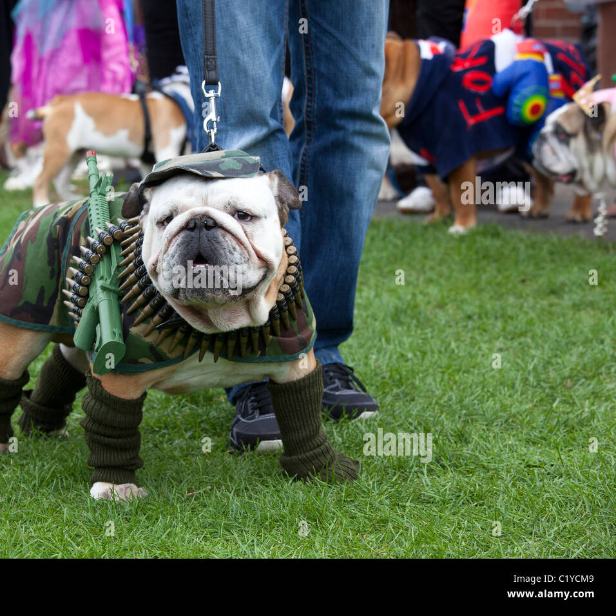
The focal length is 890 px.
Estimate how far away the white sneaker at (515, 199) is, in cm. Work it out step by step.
Opposite edges: (495, 200), (531, 200)
Actual size across the line of sight ≈ 22.0 cm
Apparent size = 531 - 495 = 36 px
Depth = focal length × actual size / apparent size = 890 × 22.0 / 36 = 543.9 cm
